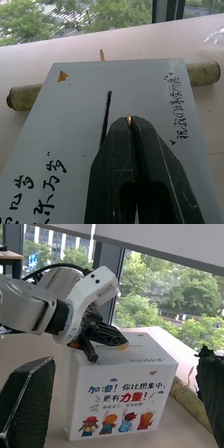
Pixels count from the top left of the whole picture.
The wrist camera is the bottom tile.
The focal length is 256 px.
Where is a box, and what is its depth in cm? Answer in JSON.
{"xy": [121, 392], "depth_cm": 45.6}
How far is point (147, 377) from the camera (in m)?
0.458
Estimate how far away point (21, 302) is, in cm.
30.9
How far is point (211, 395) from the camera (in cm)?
8.7
